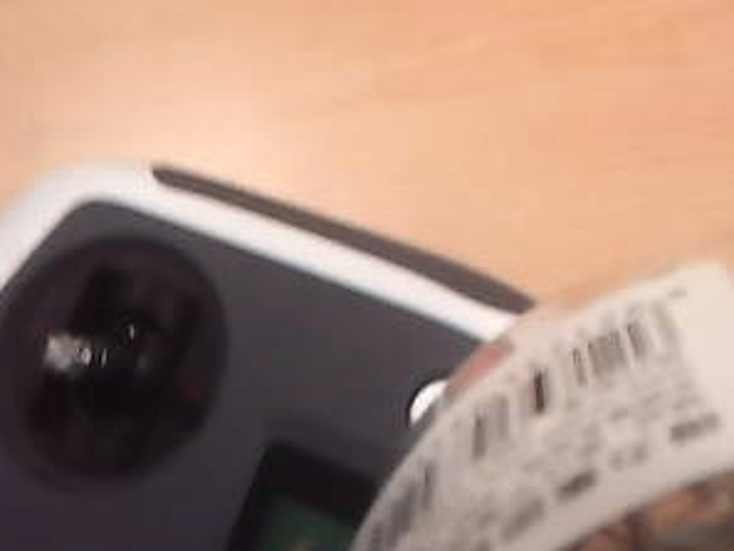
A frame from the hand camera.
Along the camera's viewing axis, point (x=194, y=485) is 8.7 in out.
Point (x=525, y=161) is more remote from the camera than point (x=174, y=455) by 1.7 in.
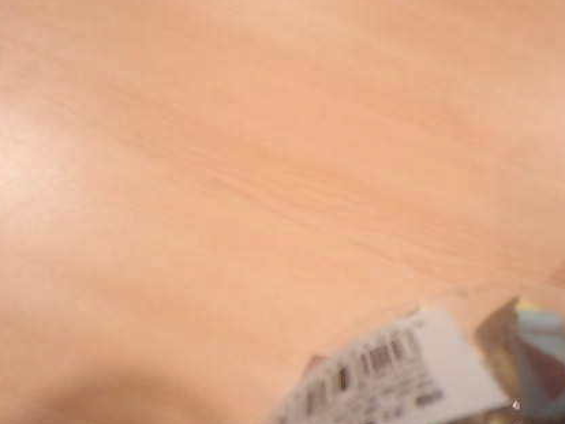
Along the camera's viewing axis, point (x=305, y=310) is 11.7 in out.
